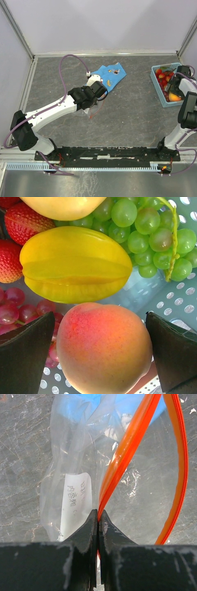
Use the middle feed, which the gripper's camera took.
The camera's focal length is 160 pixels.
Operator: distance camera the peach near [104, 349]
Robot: 3.7 inches.
